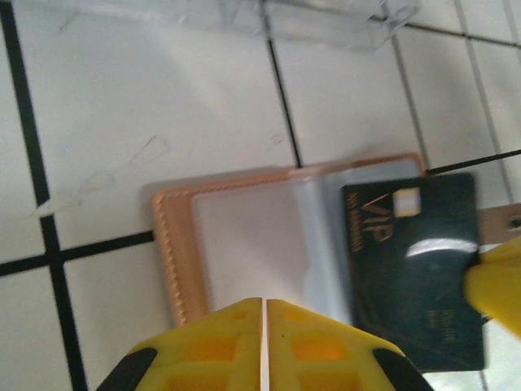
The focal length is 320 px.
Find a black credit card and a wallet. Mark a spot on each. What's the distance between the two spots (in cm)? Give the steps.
Black credit card: at (413, 238), depth ≈ 13.5 cm
Wallet: at (263, 235), depth ≈ 13.1 cm
Gap across the image ≈ 6.3 cm
Depth gap = 13.5 − 13.1 = 0.4 cm
Straight-line distance = √(gap across the image² + depth gap²) = √(6.3² + 0.4²) = 6.3 cm
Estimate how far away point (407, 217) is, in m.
0.134
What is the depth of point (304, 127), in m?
0.153
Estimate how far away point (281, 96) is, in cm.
14.9
